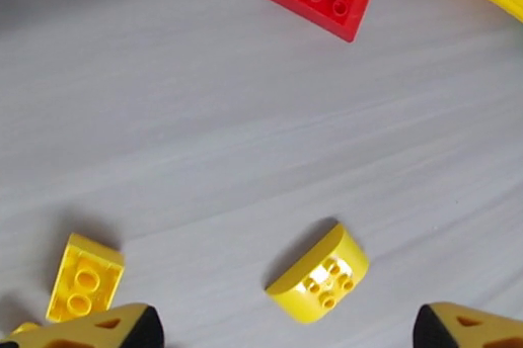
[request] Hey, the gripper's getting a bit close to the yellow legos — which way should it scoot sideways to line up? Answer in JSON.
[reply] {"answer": "right"}
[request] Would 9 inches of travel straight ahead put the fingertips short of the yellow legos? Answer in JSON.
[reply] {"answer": false}
